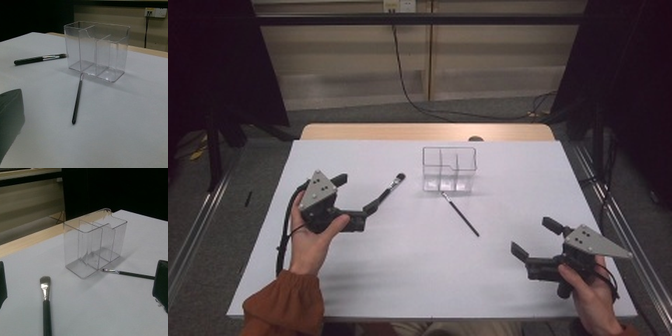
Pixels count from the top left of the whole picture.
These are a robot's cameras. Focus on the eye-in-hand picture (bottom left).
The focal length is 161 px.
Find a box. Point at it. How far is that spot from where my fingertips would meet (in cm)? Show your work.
Where the fingertips would meet: pixel (77, 267), depth ≈ 11.4 cm
Box: pixel (95, 242), depth ≈ 28.1 cm
Ahead = object depth - fingertip depth = 28.1 - 11.4 = 16.7 cm
Right of the fingertips ≈ 4.5 cm
Down from the fingertips ≈ -3.3 cm
Total distance = √(ahead² + right² + down²) = √(16.7² + 4.5² + (-3.3)²) = 17.6 cm
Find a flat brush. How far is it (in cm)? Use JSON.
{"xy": [45, 310], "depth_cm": 24.5}
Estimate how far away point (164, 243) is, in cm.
41.3
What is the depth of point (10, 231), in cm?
158.1
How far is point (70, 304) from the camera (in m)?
0.263
